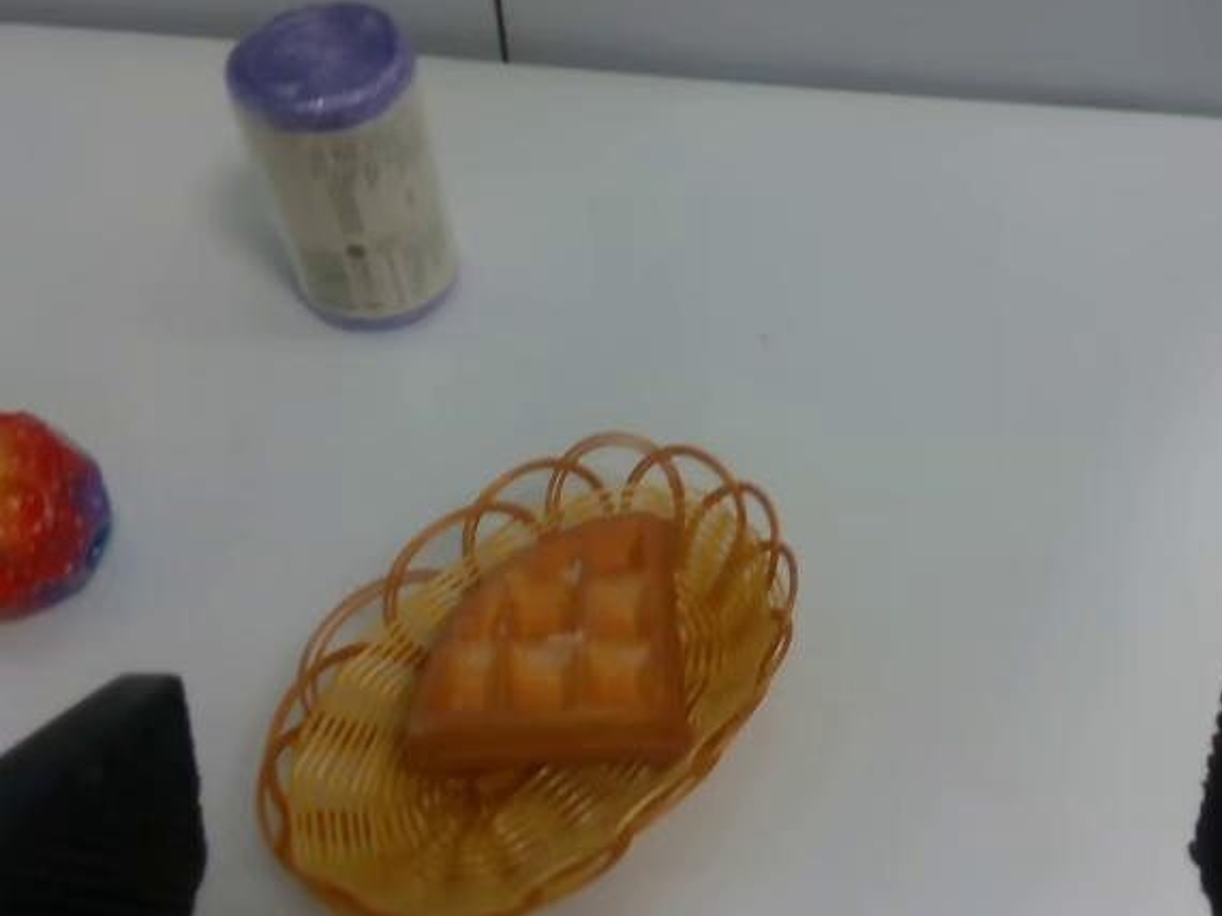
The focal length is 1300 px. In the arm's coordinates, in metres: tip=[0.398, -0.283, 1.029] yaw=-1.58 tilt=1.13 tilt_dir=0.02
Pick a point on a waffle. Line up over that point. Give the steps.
Waffle: at (561, 651)
Spot straight below the gripper: below the picture
Error right in the picture ~ -0.044 m
Error up in the picture ~ 0.152 m
Picture right, in the arm's axes = (cos(yaw), sin(yaw)) = (cos(-1.58), sin(-1.58)) = (-0.009, -1.000)
Picture up, in the arm's axes = (-sin(yaw), cos(yaw)) = (1.000, -0.009)
Move = error right * picture right + error up * picture up = -0.044 * (-0.009, -1.000) + 0.152 * (1.000, -0.009) = (0.152, 0.043) m
Target = tip + move = (0.398, -0.283) + (0.152, 0.043) = (0.550, -0.240) m
Distance to move = sqrt(0.152**2 + 0.043**2) = 0.158 m
Lined up already (within 0.02 m)? 0.158 >= 0.02, so no
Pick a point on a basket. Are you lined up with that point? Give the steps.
Basket: at (739, 516)
Spot straight below the gripper: below the picture
Error right in the picture ~ 0.009 m
Error up in the picture ~ 0.205 m
Picture right, in the arm's axes = (cos(yaw), sin(yaw)) = (cos(-1.58), sin(-1.58)) = (-0.009, -1.000)
Picture up, in the arm's axes = (-sin(yaw), cos(yaw)) = (1.000, -0.009)
Move = error right * picture right + error up * picture up = 0.009 * (-0.009, -1.000) + 0.205 * (1.000, -0.009) = (0.205, -0.011) m
Target = tip + move = (0.398, -0.283) + (0.205, -0.011) = (0.603, -0.294) m
Distance to move = sqrt(0.205**2 + (-0.011)**2) = 0.205 m
Lined up (within 0.02 m)? 0.205 >= 0.02, so no
